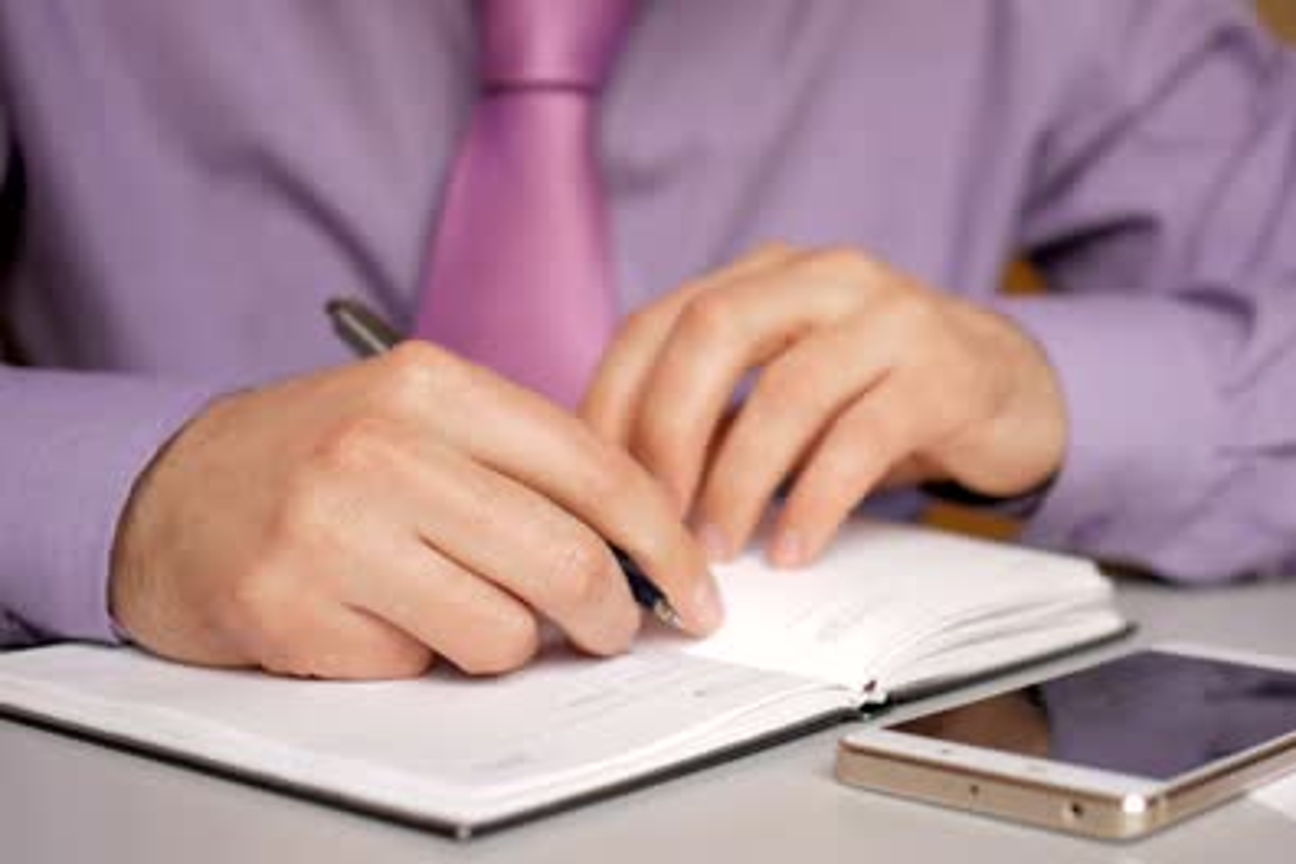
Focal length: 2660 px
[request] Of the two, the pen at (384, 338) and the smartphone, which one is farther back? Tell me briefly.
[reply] It's the pen.
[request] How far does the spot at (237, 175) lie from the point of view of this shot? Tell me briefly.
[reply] The spot at (237, 175) sits about 772 millimetres away.
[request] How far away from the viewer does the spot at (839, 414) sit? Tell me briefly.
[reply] It's about 649 millimetres away.
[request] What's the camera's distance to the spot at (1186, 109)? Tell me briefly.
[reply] It's roughly 895 millimetres from the lens.
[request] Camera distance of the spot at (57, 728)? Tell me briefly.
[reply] Depth: 534 millimetres.
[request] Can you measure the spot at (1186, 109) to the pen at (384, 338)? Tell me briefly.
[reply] roughly 340 millimetres
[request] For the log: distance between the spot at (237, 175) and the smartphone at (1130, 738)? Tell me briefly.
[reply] approx 373 millimetres
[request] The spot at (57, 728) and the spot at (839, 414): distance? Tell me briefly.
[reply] roughly 207 millimetres
